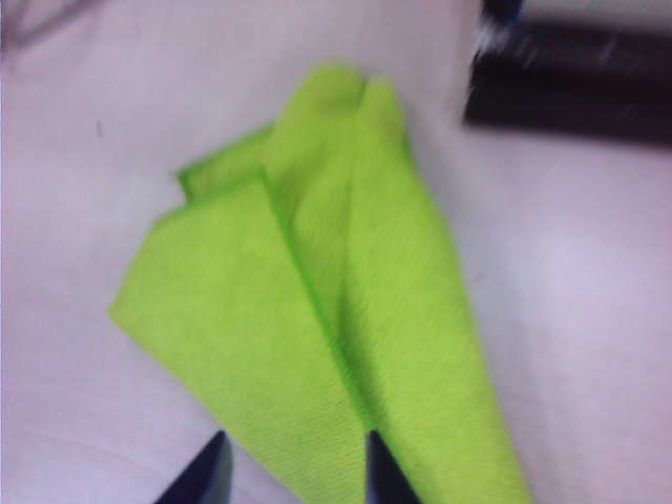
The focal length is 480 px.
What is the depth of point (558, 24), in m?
0.218
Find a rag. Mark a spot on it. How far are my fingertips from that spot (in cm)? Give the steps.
Where the fingertips would meet: at (297, 436), depth ≈ 9.6 cm
Rag: at (316, 336), depth ≈ 22.3 cm
Forward = object depth - fingertip depth = 22.3 - 9.6 = 12.7 cm
Right of the fingertips ≈ -0.3 cm
Down from the fingertips ≈ 0.3 cm
Straight-line distance = sqrt(forward^2 + right^2 + down^2) = sqrt(12.7^2 + (-0.3)^2 + 0.3^2) = 12.7 cm
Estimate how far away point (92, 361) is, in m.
0.272
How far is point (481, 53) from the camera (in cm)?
22.6
